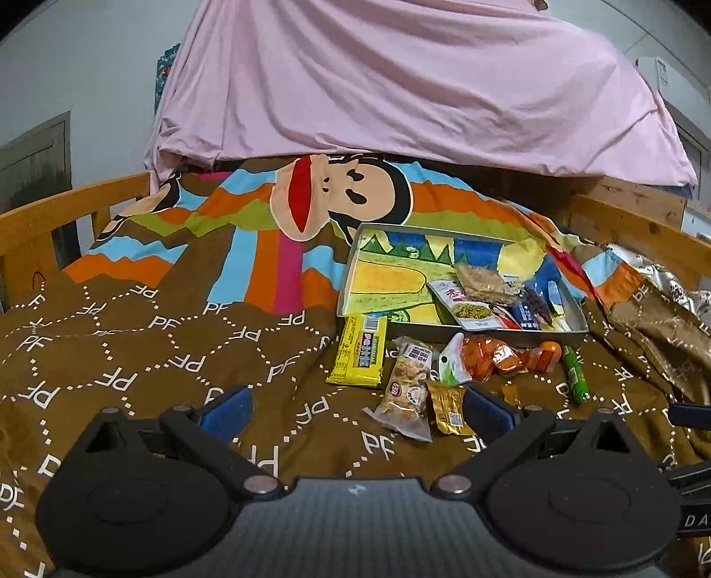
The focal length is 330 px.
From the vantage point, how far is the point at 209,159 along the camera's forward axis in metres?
0.719

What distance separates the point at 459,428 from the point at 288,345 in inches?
7.74

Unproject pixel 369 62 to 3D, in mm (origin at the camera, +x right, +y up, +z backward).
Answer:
(29, 637, -676)

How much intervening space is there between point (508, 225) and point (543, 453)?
671 millimetres

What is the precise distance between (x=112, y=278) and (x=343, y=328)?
0.310 m

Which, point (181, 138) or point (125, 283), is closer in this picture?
point (125, 283)

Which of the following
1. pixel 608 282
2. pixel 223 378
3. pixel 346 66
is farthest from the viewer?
pixel 346 66

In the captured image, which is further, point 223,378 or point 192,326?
point 192,326

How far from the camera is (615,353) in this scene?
35.1 cm

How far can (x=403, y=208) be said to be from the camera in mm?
633

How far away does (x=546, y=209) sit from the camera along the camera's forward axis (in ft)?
2.709

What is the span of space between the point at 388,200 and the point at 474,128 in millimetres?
301

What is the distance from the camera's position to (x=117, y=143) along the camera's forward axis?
2.909ft

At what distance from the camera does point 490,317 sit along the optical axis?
0.406 metres

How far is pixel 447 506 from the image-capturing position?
0.052 m

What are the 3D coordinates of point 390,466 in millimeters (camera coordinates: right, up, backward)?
(23, -115, -220)

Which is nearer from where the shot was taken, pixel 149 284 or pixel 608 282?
pixel 149 284

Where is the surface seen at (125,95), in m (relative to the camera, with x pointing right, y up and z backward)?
(-0.883, 0.808, -0.807)

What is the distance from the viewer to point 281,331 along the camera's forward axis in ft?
1.228

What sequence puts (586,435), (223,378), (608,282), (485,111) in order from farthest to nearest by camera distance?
(485,111) > (608,282) > (223,378) > (586,435)

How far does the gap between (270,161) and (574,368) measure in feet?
2.379

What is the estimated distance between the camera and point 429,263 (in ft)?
1.823

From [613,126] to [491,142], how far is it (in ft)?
1.181
